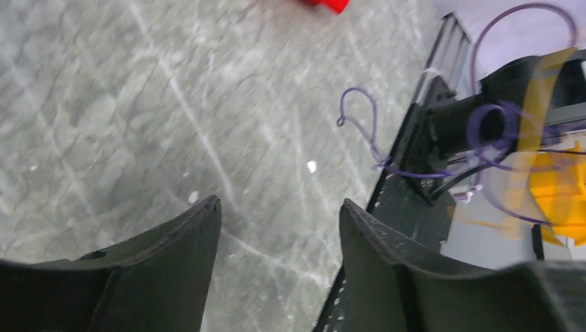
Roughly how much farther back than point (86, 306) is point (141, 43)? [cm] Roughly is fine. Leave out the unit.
14
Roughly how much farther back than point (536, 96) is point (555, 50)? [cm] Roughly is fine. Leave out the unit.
24
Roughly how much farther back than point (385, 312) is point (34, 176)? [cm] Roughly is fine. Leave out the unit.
7
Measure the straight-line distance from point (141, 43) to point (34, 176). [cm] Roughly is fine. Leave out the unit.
10
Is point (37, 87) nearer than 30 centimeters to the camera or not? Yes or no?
yes
